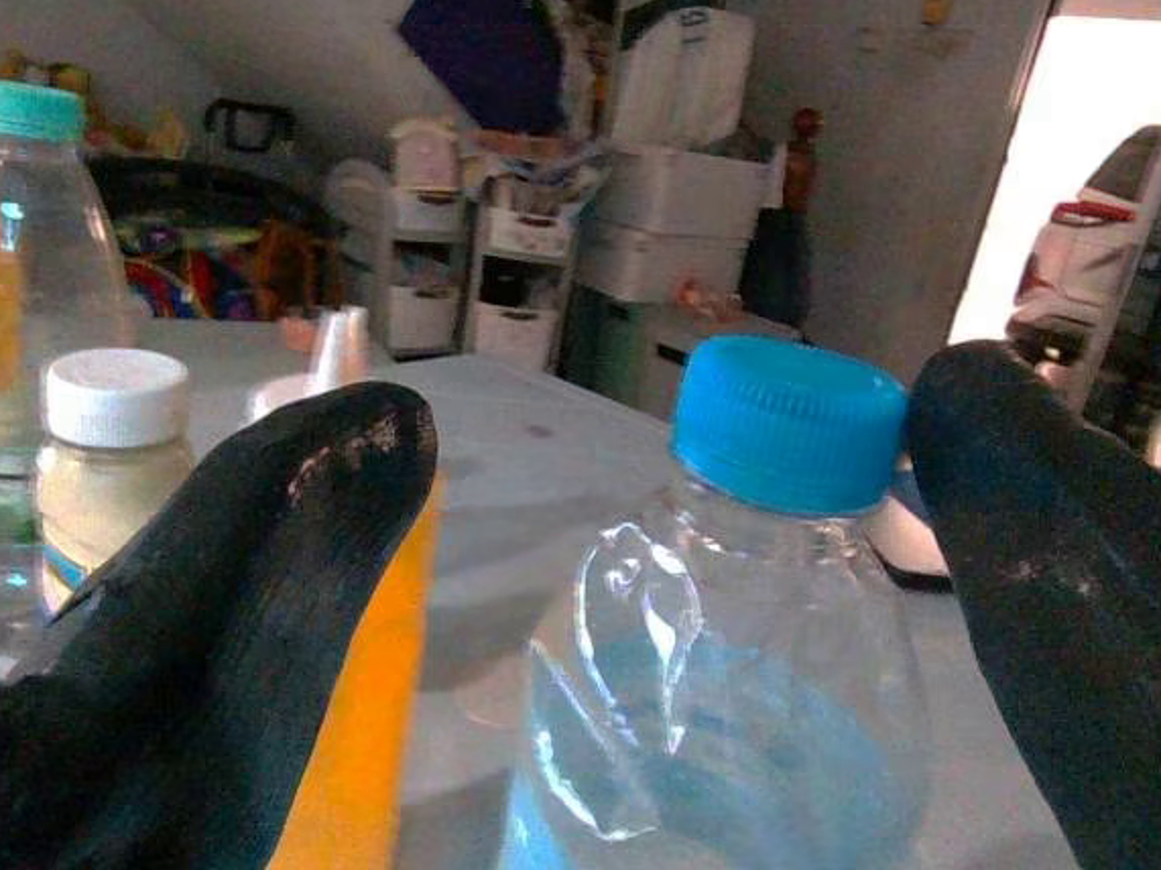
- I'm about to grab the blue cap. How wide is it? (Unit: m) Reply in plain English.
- roughly 0.028 m
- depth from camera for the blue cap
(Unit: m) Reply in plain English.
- I'd estimate 0.097 m.
